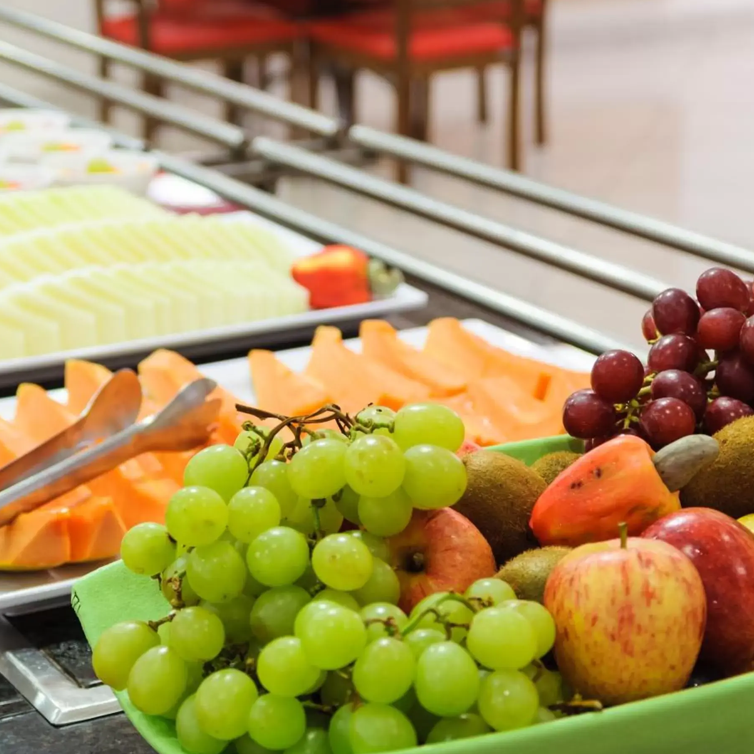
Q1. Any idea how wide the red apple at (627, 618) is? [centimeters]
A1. That'd be about 6.5 cm.

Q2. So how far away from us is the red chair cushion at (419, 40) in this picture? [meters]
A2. That's 4.853 m.

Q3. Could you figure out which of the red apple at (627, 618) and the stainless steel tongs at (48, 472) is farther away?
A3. The stainless steel tongs is further away.

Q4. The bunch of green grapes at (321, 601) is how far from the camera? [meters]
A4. Roughly 0.960 m.

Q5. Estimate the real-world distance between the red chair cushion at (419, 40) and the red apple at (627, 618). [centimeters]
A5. Estimated: 397.6 cm.

